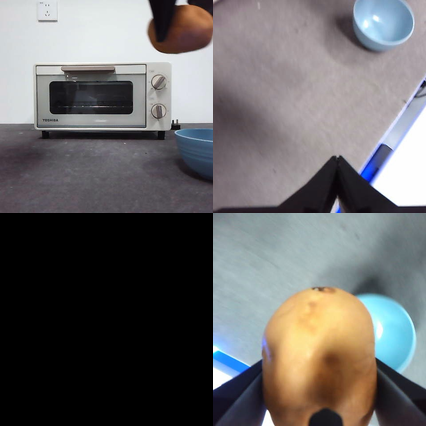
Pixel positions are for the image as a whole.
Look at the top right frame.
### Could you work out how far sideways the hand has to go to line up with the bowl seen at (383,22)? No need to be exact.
Right: 10 cm.

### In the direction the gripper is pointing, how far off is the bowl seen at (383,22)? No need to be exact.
~41 cm.

